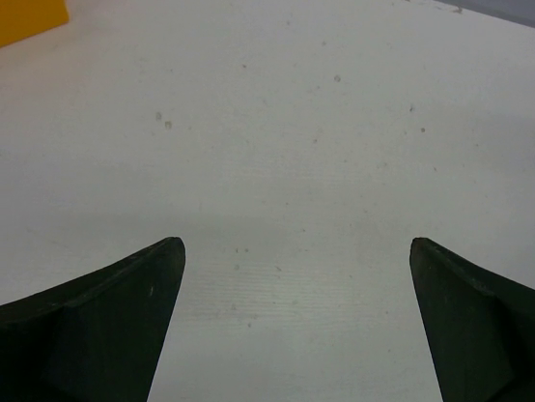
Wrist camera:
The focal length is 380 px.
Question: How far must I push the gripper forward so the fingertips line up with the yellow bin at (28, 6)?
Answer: 23.5 cm from the fingertips.

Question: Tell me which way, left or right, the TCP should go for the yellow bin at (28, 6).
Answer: left

